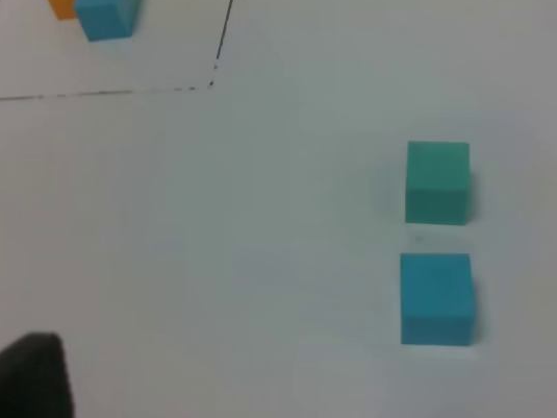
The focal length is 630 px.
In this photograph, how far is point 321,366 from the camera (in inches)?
14.66

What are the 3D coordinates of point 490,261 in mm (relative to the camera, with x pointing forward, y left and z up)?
(402, -135, -33)

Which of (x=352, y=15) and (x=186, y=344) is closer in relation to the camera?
(x=186, y=344)

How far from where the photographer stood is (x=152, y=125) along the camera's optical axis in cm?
51.5

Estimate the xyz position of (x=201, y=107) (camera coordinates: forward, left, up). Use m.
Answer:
(0.521, 0.063, 0.083)

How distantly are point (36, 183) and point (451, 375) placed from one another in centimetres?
32.9

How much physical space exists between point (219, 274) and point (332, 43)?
0.247 meters

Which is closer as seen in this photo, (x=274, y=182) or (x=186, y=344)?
(x=186, y=344)

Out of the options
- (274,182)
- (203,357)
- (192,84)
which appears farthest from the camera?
(192,84)

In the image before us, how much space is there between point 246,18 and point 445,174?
0.915 feet

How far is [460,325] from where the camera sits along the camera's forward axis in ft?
1.154

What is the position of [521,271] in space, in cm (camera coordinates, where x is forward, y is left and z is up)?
(39.4, -15.2, -3.9)

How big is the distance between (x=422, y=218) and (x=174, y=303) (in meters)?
0.171

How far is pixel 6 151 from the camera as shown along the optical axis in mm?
515

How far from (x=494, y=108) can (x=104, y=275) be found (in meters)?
0.311

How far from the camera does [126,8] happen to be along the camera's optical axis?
0.585 meters

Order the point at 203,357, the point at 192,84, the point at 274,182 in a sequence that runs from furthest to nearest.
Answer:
1. the point at 192,84
2. the point at 274,182
3. the point at 203,357

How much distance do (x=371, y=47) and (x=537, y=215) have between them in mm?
212

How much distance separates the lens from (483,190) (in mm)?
436

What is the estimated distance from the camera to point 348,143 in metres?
0.478

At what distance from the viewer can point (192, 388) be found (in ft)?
1.227

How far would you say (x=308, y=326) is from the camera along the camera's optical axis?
0.389 meters

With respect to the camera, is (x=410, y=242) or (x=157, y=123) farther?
(x=157, y=123)
